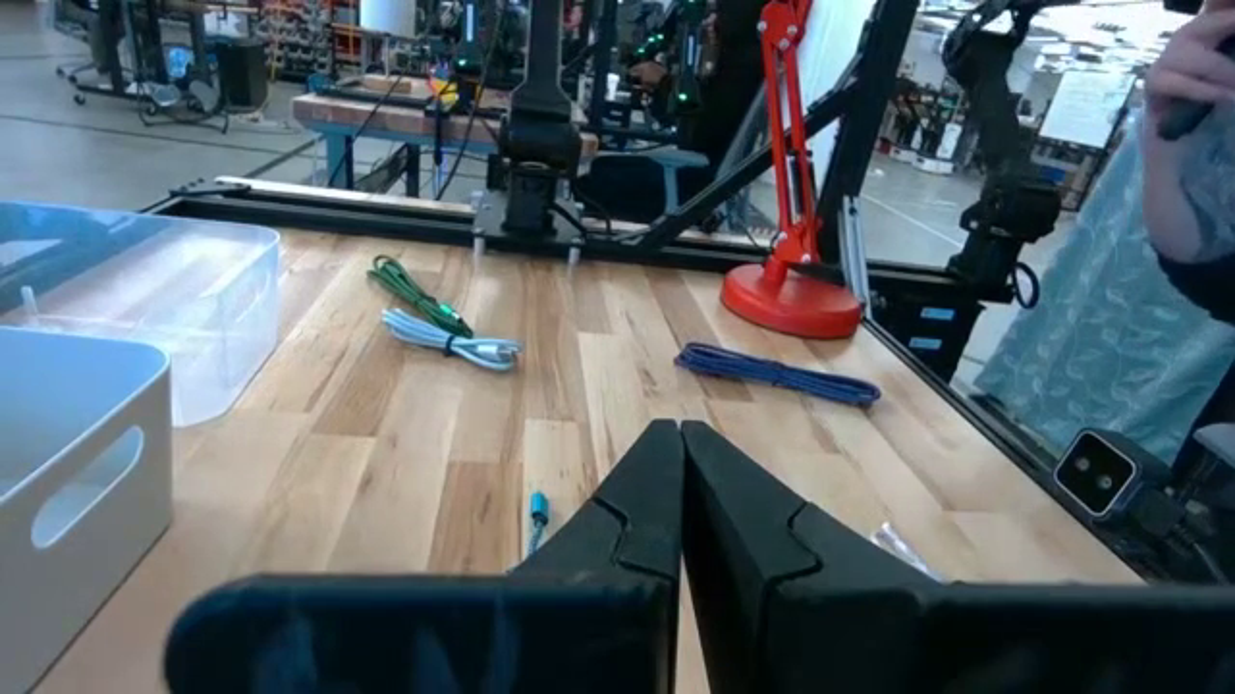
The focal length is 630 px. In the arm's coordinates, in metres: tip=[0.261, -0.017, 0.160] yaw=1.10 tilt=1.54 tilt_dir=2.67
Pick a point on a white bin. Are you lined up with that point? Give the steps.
White bin: at (83, 384)
Going straight down, the gripper lands: below the image
Offset right in the image ~ -0.243 m
Offset up in the image ~ 0.158 m
Image right, in the arm's axes = (cos(yaw), sin(yaw)) = (cos(1.10), sin(1.10)) = (0.454, 0.891)
Image up, in the arm's axes = (-sin(yaw), cos(yaw)) = (-0.891, 0.454)
Move = offset right * image right + offset up * image up = -0.243 * (0.454, 0.891) + 0.158 * (-0.891, 0.454) = (-0.251, -0.145) m
Target = tip + move = (0.261, -0.017) + (-0.251, -0.145) = (0.010, -0.162) m
Distance to move = sqrt((-0.251)**2 + (-0.145)**2) = 0.290 m
Lined up (within 0.02 m)? 0.290 >= 0.02, so no
